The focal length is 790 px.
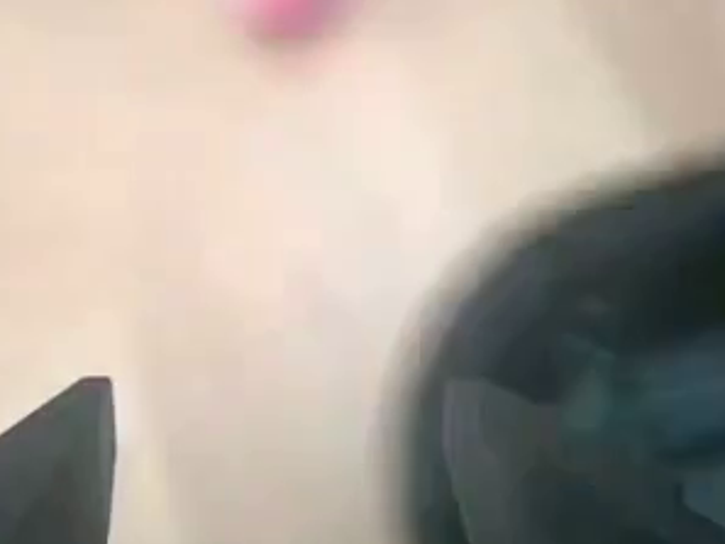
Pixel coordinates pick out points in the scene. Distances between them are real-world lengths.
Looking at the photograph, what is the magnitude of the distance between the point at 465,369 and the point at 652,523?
7.5cm

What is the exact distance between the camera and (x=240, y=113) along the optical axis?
22.3 cm

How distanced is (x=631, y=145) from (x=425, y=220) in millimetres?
53

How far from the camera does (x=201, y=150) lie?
0.719ft

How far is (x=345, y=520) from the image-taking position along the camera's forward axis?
7.26 inches

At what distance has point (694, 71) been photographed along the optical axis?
220 mm

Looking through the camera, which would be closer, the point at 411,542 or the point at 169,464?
the point at 411,542

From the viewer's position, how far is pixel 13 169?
220 mm

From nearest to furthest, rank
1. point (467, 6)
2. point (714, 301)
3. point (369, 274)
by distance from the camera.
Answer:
point (714, 301) < point (369, 274) < point (467, 6)

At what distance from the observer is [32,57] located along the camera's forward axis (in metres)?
0.234

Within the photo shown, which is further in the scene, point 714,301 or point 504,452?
point 714,301

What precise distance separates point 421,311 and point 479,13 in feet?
0.285

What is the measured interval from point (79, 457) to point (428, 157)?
0.490 feet

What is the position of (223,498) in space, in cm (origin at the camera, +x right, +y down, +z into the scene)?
(-3.3, 5.4, 18.7)

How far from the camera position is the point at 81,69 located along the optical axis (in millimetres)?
231

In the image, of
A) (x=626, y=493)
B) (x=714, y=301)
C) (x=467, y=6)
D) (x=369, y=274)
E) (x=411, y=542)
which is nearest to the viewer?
(x=626, y=493)

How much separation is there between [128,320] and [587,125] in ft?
0.417

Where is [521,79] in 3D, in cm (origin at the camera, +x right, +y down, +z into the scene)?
(4.0, -5.0, 22.2)

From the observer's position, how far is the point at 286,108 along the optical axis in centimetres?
22.2

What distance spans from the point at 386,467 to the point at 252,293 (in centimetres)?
5.4

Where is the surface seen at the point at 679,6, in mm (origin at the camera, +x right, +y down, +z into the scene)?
(80, -69, 227)

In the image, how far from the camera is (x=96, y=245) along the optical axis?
0.692 ft

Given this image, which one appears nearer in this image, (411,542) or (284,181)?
(411,542)
